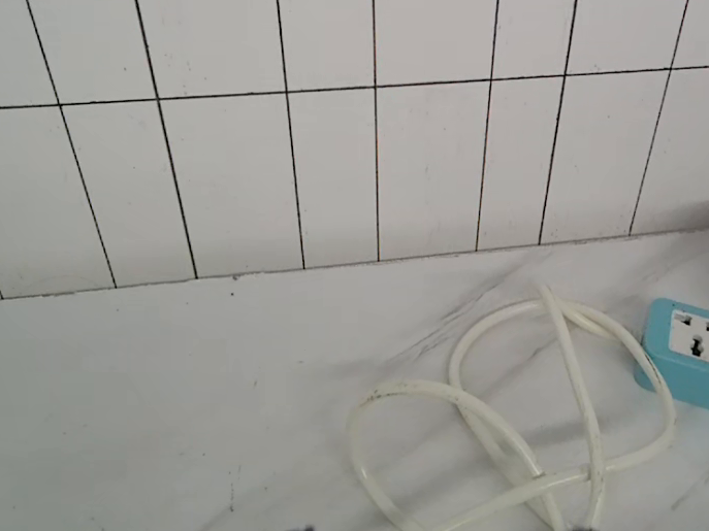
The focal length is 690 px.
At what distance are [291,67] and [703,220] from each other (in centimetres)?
35.1

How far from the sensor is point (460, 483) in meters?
0.398

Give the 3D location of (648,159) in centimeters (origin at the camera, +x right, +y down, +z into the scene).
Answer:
(22.0, -7.5, 49.1)

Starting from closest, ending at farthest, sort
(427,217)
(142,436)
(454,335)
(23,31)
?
(23,31) → (142,436) → (454,335) → (427,217)

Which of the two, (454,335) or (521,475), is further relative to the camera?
(454,335)

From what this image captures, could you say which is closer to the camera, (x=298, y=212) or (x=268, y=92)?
(x=268, y=92)

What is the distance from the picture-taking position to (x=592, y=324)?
1.478 ft

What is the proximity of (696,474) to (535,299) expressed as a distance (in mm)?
137

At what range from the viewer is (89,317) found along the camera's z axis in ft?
1.595

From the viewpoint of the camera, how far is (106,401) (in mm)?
443

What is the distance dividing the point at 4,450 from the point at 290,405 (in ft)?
0.515

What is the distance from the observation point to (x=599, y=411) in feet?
1.391

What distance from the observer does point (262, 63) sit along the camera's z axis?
0.413m

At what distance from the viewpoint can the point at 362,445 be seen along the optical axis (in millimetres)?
416

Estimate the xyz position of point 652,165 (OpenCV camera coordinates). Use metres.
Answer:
(0.225, -0.071, 0.495)

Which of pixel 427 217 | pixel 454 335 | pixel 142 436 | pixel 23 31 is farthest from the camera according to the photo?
pixel 427 217

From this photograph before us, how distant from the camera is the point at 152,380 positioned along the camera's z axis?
17.72 inches

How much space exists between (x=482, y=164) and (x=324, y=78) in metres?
0.129

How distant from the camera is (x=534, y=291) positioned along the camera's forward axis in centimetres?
48.8

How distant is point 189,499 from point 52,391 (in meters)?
0.114

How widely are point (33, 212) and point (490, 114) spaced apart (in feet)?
0.993

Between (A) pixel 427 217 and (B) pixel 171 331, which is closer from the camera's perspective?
(B) pixel 171 331

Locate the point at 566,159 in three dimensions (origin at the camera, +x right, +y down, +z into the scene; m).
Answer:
(0.155, -0.073, 0.483)
